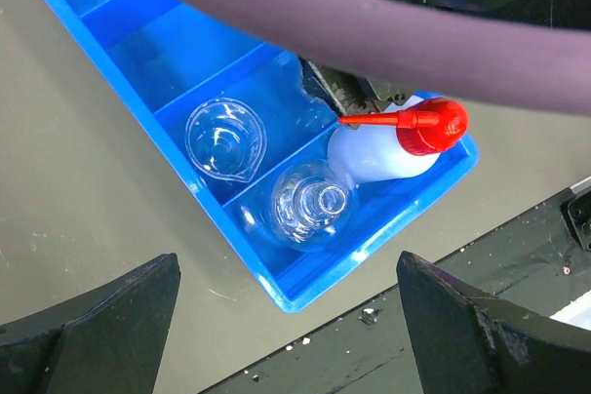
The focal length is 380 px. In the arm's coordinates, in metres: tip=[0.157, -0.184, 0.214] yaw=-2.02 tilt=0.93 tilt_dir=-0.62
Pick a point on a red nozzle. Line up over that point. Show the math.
Red nozzle: at (429, 128)
Spot straight below the gripper: (251, 249)
Error right in the picture ≈ 0.095 m
Error up in the picture ≈ 0.071 m
Picture right, in the arm's axes = (cos(yaw), sin(yaw)) = (cos(-2.02), sin(-2.02)) = (-0.434, -0.901)
Picture up, in the arm's axes = (-sin(yaw), cos(yaw)) = (0.901, -0.434)
Move = error right * picture right + error up * picture up = 0.095 * (-0.434, -0.901) + 0.071 * (0.901, -0.434) = (0.023, -0.116) m
Goal = tip + move = (0.157, -0.184) + (0.023, -0.116) = (0.180, -0.300) m
Length of the move = sqrt(0.023^2 + (-0.116)^2) = 0.118 m
Lined up before moving (within 0.02 m)? 0.118 >= 0.02, so no
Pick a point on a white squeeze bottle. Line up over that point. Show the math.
White squeeze bottle: at (401, 142)
Spot straight below the gripper: (251, 249)
Error right in the picture ≈ 0.086 m
Error up in the picture ≈ 0.066 m
Picture right, in the arm's axes = (cos(yaw), sin(yaw)) = (cos(-2.02), sin(-2.02)) = (-0.434, -0.901)
Picture up, in the arm's axes = (-sin(yaw), cos(yaw)) = (0.901, -0.434)
Move = error right * picture right + error up * picture up = 0.086 * (-0.434, -0.901) + 0.066 * (0.901, -0.434) = (0.022, -0.106) m
Goal = tip + move = (0.157, -0.184) + (0.022, -0.106) = (0.179, -0.290) m
Length of the move = sqrt(0.022^2 + (-0.106)^2) = 0.108 m
Lined up before moving (within 0.02 m)? 0.108 >= 0.02, so no
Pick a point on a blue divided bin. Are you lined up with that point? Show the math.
Blue divided bin: at (165, 57)
Spot straight below the gripper: (251, 249)
Error right in the picture ≈ -0.067 m
Error up in the picture ≈ 0.163 m
Picture right, in the arm's axes = (cos(yaw), sin(yaw)) = (cos(-2.02), sin(-2.02)) = (-0.434, -0.901)
Picture up, in the arm's axes = (-sin(yaw), cos(yaw)) = (0.901, -0.434)
Move = error right * picture right + error up * picture up = -0.067 * (-0.434, -0.901) + 0.163 * (0.901, -0.434) = (0.176, -0.010) m
Goal = tip + move = (0.157, -0.184) + (0.176, -0.010) = (0.333, -0.194) m
Length of the move = sqrt(0.176^2 + (-0.010)^2) = 0.176 m
Lined up (within 0.02 m)? 0.176 >= 0.02, so no
